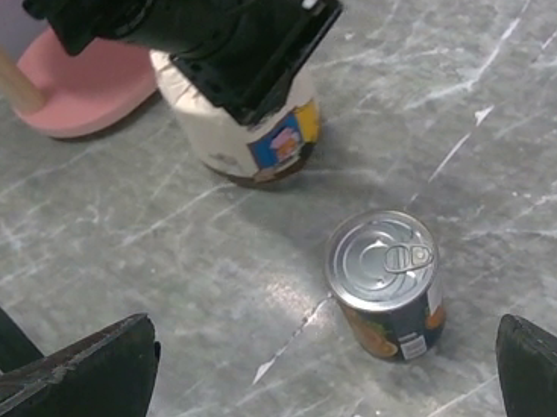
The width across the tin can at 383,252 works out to 2.6 inches.
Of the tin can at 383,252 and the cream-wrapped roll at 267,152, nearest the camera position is the tin can.
